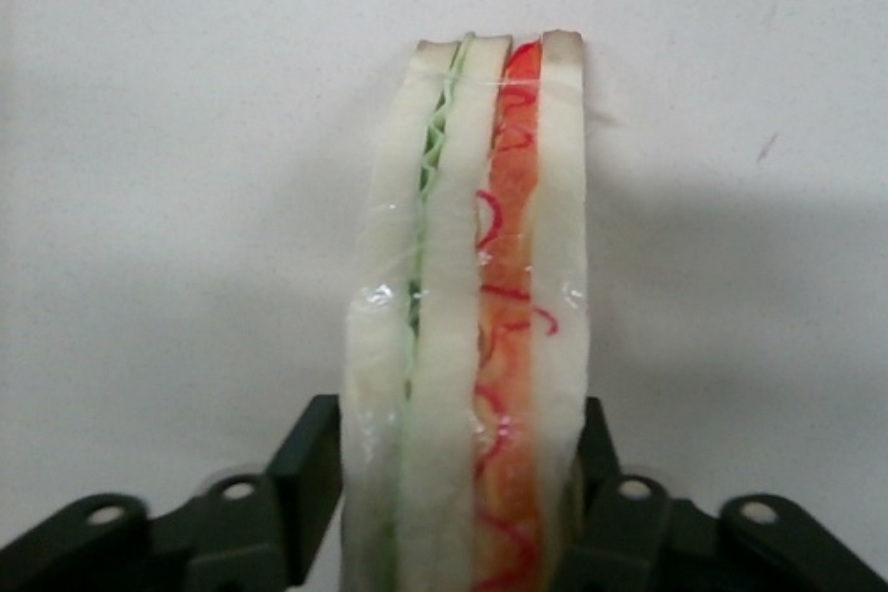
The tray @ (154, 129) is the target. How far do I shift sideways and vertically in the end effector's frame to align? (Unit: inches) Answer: left: 3.7 inches and up: 2.7 inches
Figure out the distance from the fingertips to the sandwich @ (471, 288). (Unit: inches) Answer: 1.7 inches
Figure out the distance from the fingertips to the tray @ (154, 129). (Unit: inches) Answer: 5.0 inches
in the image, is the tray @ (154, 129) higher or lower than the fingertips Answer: higher
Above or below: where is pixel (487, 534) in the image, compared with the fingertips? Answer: below
